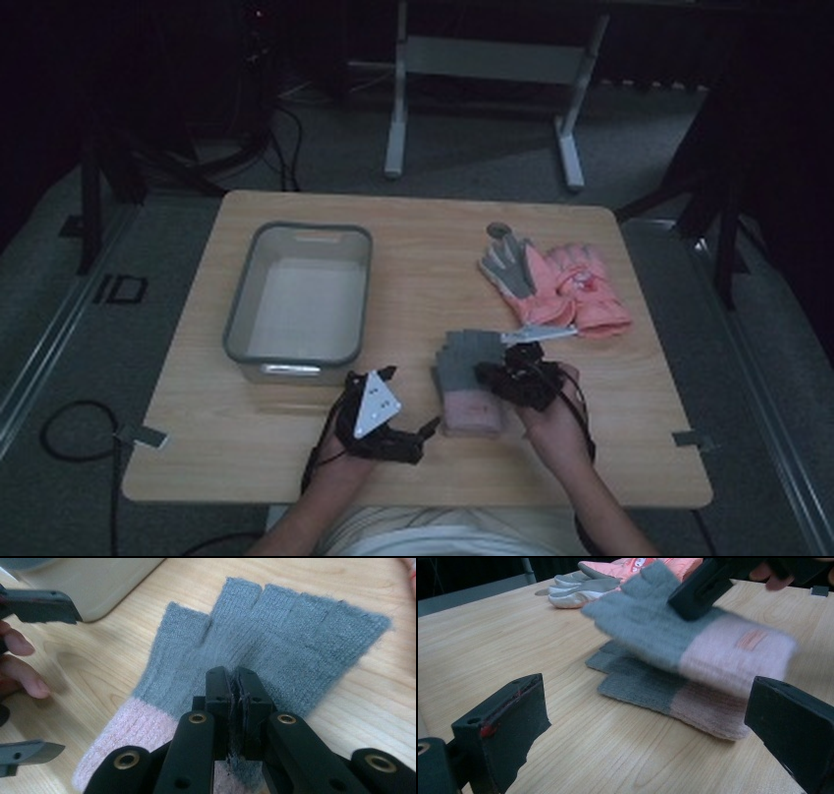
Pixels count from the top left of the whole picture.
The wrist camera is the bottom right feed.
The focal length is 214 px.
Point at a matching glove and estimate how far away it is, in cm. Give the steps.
Position in the image: (663, 693)
Endpoints: (588, 659), (748, 730)
Size in pixels = √((748 - 588)² + (730 - 659)²) = 175 px
Real size ≈ 15.6 cm
Distance = focal length × real size / size in pixels = 214 × 15.6 / 175 = 19.1 cm
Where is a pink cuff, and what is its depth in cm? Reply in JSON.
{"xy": [736, 648], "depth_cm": 14.2}
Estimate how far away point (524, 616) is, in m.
0.343
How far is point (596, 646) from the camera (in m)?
0.254
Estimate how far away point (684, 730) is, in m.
0.153
